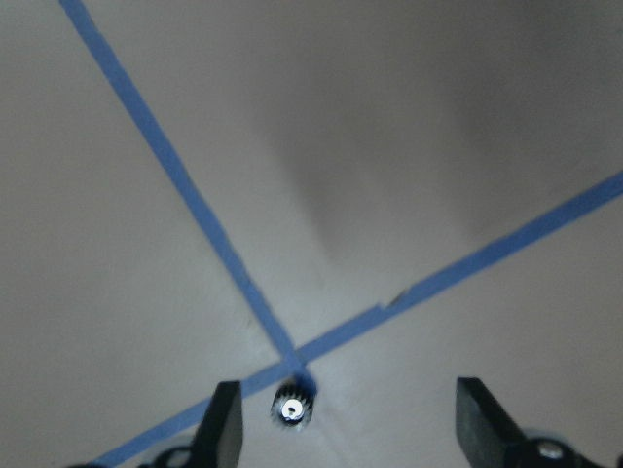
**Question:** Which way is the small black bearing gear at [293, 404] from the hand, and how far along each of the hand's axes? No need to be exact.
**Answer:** 1 in left, 2 in down, 3 in forward

